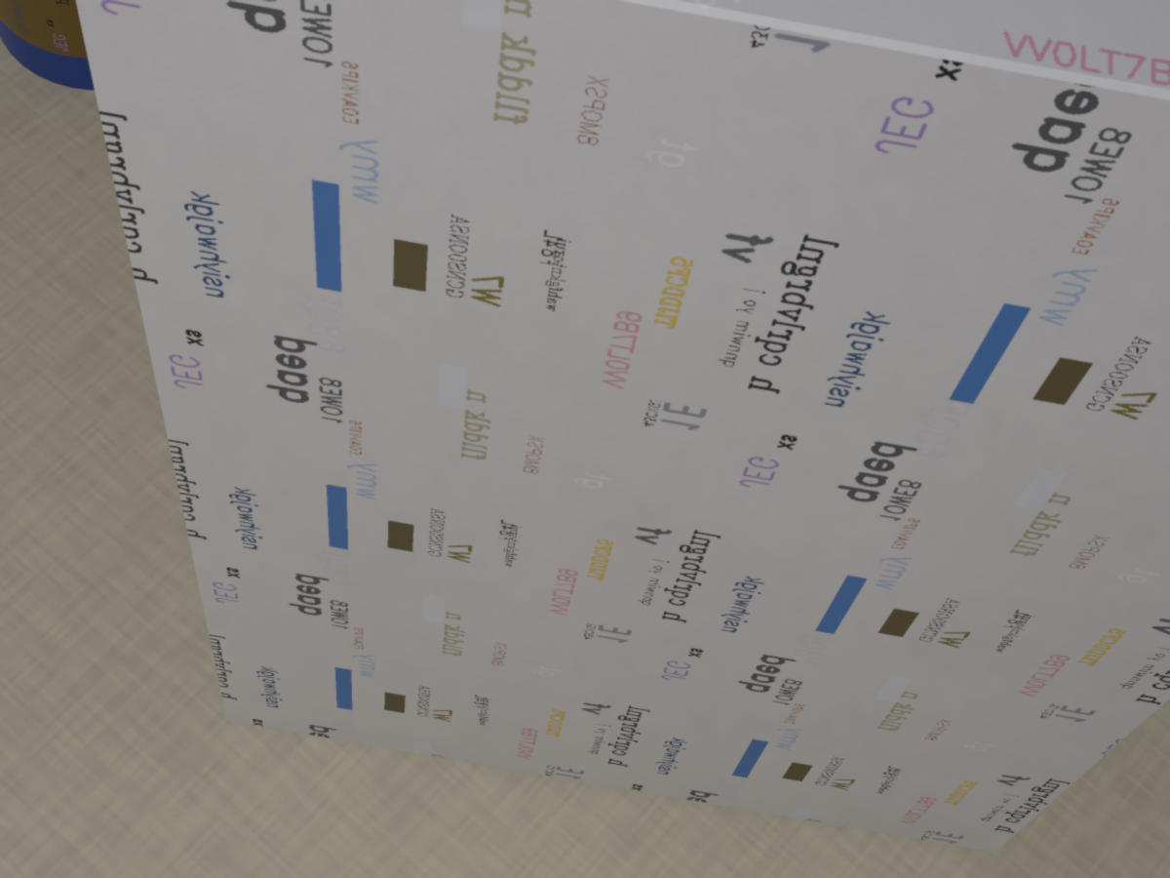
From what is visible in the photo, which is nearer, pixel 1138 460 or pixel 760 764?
pixel 1138 460

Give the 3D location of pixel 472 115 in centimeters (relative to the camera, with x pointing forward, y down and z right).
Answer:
(23.6, -4.0, -1.4)

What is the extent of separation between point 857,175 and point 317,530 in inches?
6.14

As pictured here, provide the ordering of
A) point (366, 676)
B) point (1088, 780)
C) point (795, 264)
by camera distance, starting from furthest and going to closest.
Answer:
point (1088, 780) → point (366, 676) → point (795, 264)

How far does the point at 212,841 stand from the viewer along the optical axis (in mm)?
455

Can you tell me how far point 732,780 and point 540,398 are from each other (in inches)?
7.19

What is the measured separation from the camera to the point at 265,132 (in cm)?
24.6

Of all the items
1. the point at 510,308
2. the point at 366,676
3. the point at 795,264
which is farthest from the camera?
the point at 366,676

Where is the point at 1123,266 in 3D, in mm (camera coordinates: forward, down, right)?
(245, -22, 70)

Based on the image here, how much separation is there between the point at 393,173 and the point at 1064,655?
0.18 meters

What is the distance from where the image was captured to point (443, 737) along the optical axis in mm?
455

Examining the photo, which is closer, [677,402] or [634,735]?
[677,402]

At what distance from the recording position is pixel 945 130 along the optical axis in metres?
0.23

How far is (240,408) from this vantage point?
316 millimetres

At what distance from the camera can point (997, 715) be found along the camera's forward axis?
39.0 centimetres

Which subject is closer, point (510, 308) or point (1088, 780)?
point (510, 308)

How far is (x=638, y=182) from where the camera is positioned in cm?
24.4

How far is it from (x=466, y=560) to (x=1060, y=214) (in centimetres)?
15.6

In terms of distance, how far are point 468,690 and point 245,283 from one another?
0.17 m

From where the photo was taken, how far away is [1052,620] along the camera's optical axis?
1.132 feet

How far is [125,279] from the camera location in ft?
1.71

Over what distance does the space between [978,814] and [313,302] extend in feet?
0.79

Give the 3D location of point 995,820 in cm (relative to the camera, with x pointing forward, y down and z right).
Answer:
(45.1, 9.1, 9.8)
